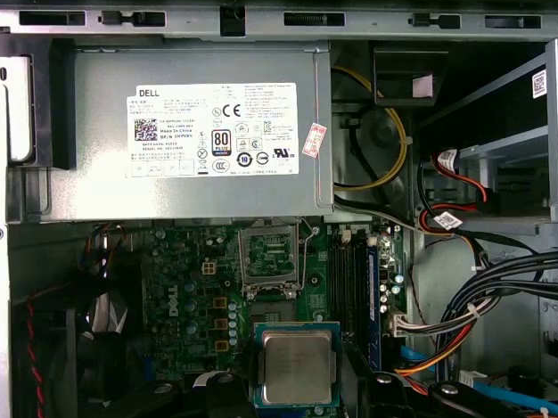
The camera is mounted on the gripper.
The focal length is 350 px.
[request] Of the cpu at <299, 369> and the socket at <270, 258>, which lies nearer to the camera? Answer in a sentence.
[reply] Between the cpu at <299, 369> and the socket at <270, 258>, the lens is nearest to the cpu.
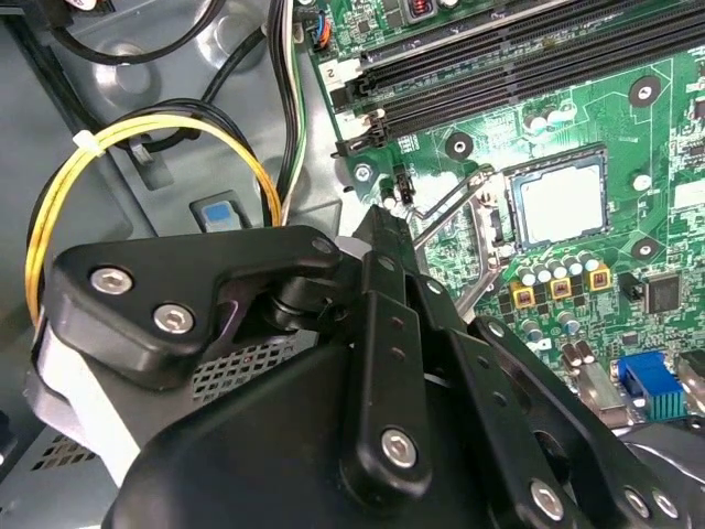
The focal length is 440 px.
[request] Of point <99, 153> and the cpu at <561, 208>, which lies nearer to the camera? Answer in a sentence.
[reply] Between point <99, 153> and the cpu at <561, 208>, the lens is nearest to point <99, 153>.
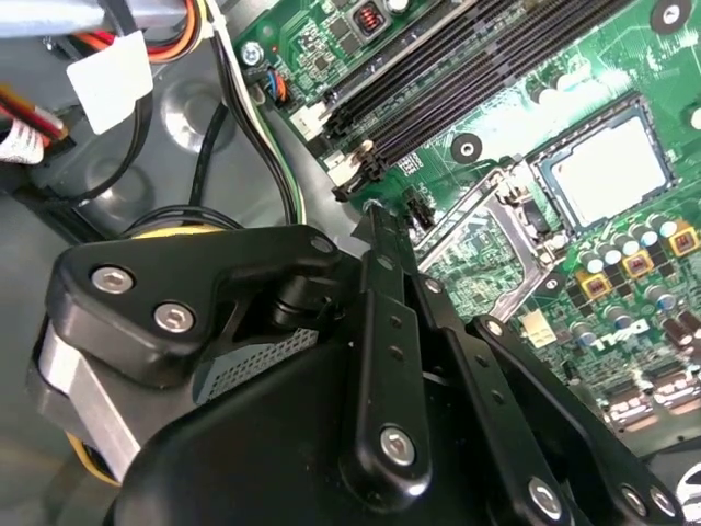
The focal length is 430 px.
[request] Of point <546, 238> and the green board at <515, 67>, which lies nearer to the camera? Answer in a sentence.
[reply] Between point <546, 238> and the green board at <515, 67>, the lens is nearest to the green board at <515, 67>.
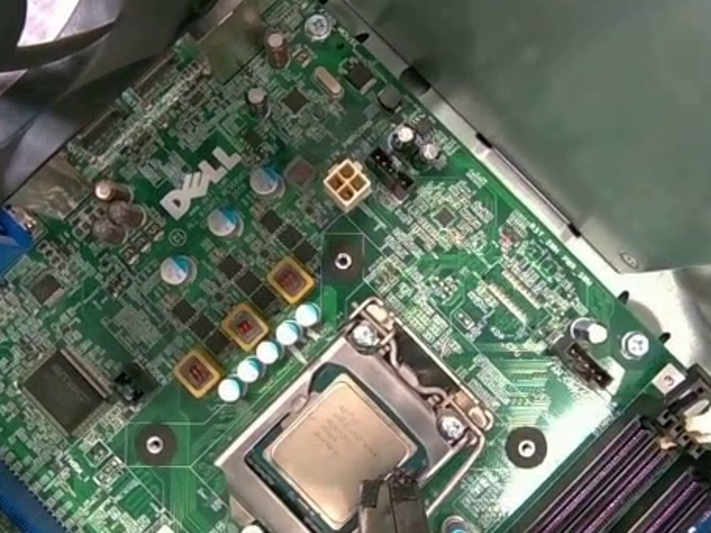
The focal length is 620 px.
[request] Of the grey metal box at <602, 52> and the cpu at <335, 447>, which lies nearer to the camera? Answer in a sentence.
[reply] Between the grey metal box at <602, 52> and the cpu at <335, 447>, the lens is nearest to the grey metal box.
